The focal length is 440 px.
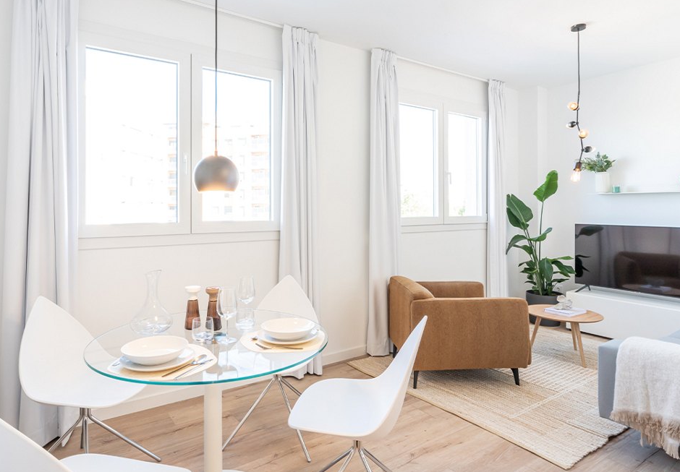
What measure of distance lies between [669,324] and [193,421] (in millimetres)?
4321

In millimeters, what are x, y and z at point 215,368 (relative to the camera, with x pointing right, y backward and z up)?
(-469, -1632, -496)

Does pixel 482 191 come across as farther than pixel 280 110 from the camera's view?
Yes

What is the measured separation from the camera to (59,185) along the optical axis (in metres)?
2.43

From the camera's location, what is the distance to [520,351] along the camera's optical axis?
3.41 metres

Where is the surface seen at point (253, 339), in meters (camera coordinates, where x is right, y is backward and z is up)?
(-0.40, -1.97, -0.46)

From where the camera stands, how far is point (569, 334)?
197 inches

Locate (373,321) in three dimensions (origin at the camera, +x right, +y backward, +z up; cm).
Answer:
(29, -408, -77)

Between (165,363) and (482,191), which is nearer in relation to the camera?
(165,363)

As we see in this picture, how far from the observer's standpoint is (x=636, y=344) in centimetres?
244

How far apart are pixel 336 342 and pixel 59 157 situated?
2660 millimetres

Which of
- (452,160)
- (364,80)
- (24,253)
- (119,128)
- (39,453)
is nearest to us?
(39,453)

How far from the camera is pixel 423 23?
3521 mm

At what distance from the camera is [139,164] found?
289 centimetres

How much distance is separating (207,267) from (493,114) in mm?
3788

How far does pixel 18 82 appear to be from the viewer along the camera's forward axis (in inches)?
90.2

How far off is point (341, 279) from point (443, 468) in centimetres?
186

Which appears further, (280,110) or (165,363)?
(280,110)

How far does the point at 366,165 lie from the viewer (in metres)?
4.14

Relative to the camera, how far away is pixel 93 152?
272 centimetres

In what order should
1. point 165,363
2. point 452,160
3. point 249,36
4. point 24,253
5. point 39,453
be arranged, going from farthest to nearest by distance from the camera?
point 452,160 > point 249,36 > point 24,253 > point 165,363 > point 39,453

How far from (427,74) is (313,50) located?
160cm

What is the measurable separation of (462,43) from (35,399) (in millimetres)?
4088
